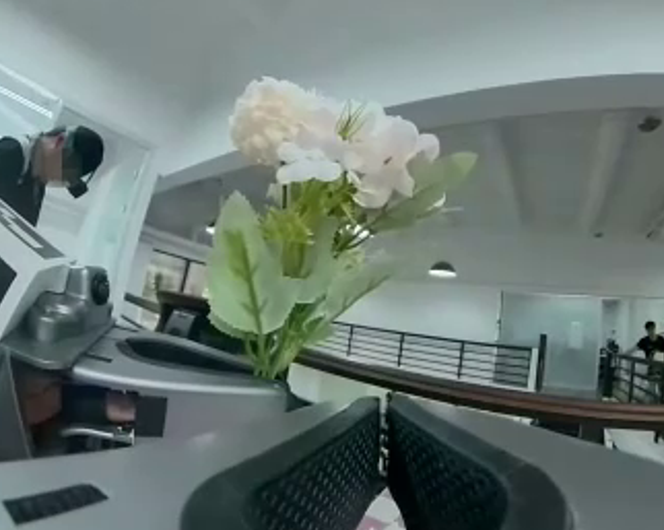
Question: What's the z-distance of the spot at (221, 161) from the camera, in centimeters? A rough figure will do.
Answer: 231 centimeters or so.

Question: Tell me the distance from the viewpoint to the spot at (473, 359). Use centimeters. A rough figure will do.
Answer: Somewhere near 580 centimeters.

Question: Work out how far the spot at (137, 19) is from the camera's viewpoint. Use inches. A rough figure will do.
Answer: Close to 88 inches.

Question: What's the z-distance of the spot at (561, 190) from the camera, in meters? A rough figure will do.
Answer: Around 3.78 meters.

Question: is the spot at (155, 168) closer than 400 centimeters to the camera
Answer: Yes.

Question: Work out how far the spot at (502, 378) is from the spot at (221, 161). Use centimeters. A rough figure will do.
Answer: They're about 597 centimeters apart.

